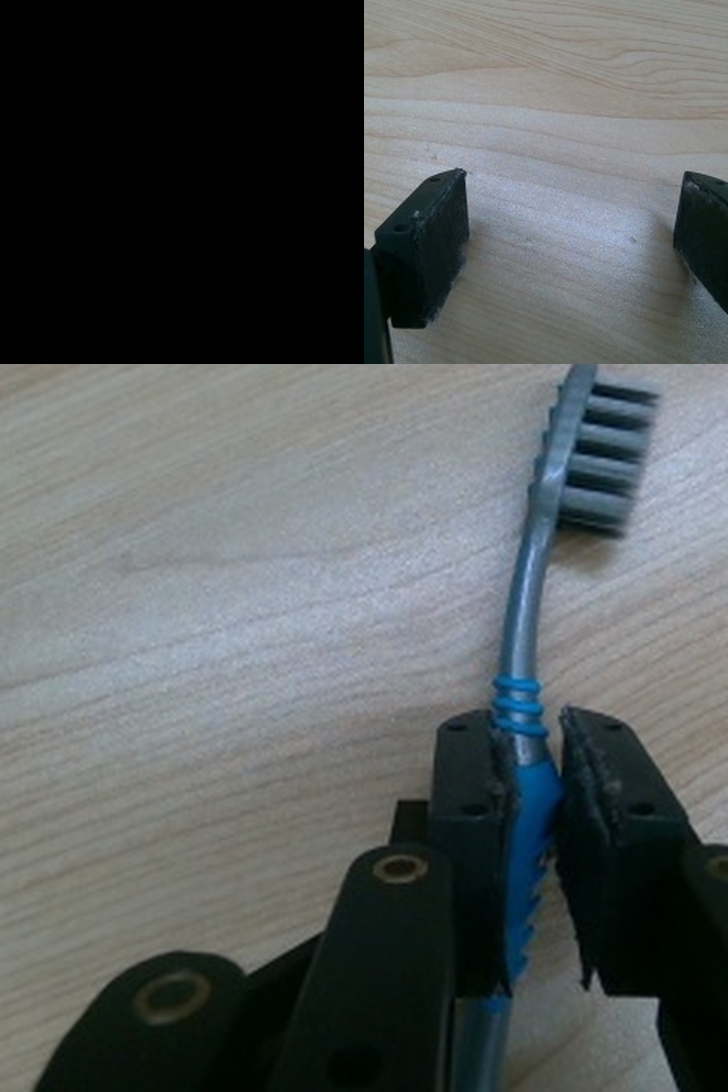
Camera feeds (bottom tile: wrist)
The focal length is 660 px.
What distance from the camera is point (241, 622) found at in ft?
0.390

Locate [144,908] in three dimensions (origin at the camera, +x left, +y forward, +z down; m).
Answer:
(0.036, 0.116, 0.030)

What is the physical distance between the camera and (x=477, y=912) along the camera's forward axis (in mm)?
73

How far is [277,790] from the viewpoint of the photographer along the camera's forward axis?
0.377ft

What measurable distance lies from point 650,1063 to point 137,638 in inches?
4.43

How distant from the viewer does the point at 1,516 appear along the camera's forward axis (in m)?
0.127

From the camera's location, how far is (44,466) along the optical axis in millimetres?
127

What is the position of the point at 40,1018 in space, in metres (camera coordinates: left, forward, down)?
(0.052, 0.116, 0.048)

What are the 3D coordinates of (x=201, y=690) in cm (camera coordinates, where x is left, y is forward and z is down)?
(2.7, 11.9, -0.7)

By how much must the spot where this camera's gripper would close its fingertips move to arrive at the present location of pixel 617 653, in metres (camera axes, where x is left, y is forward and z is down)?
(-0.017, -0.001, -0.019)

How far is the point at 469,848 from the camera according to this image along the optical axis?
0.234 feet

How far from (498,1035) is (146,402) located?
124 mm

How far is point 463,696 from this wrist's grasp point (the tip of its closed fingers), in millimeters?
16

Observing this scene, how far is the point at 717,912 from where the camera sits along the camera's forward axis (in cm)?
5.8

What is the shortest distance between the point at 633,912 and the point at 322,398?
0.336 feet

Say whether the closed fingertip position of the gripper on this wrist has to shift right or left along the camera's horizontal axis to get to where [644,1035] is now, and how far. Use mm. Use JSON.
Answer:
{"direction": "right", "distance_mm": 19}

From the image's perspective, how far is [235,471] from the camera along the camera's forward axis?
0.122 metres

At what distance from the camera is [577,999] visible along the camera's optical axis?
0.342 ft

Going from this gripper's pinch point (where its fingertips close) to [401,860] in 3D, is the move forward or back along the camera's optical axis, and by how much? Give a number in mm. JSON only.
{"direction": "back", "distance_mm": 39}

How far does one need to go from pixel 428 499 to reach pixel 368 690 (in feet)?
0.118

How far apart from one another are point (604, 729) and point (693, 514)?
0.055 m

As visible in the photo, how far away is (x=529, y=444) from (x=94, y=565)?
0.263ft
